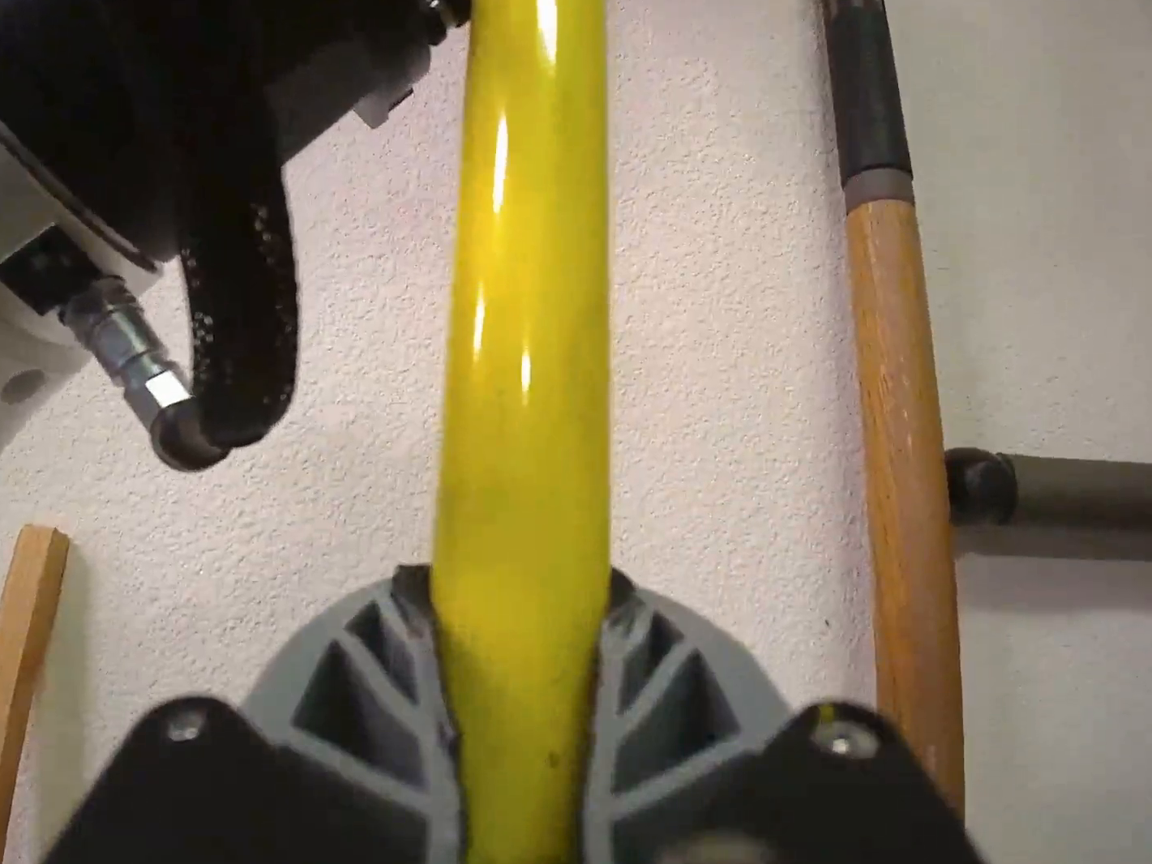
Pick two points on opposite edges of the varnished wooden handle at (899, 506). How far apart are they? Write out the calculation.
True span ≈ 3.3 cm
Edges: (868, 508), (948, 503)
Span in the image = √((948 - 868)² + (508 - 503)²) = 80 px
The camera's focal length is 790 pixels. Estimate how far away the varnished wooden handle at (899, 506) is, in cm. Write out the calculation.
Depth = focal length × true span / span in the image = 790 × 3.3 / 80 = 32.6 cm
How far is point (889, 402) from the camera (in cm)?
34.4
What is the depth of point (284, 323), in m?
0.09
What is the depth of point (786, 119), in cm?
44.5
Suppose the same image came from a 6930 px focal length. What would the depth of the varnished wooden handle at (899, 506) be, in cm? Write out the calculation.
Depth = focal length × true span / span in the image = 6930 × 3.3 / 80 = 285.9 cm
